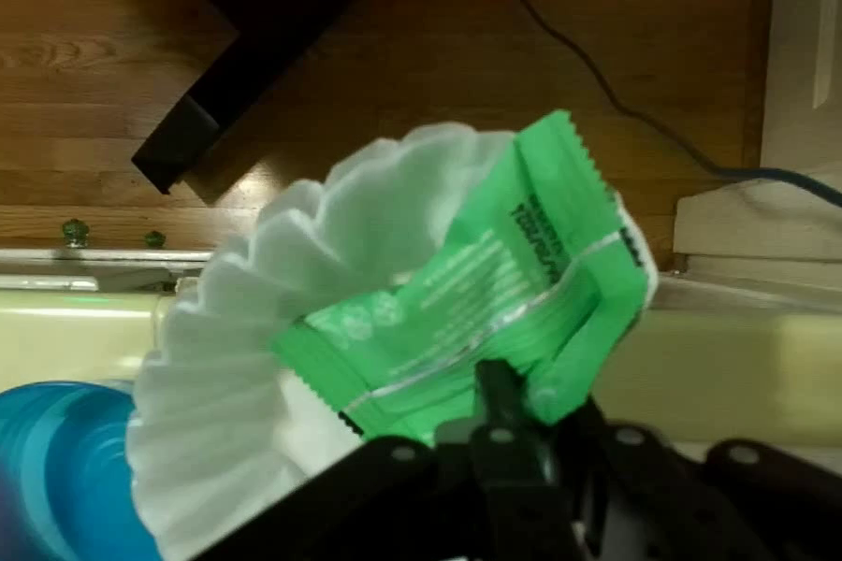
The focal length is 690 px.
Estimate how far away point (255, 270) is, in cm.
17.4
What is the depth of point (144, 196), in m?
1.194
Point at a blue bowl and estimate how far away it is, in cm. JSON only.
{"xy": [45, 545], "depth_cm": 30.8}
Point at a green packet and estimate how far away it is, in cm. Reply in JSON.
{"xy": [531, 288], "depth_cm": 15.8}
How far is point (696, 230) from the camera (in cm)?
104.8
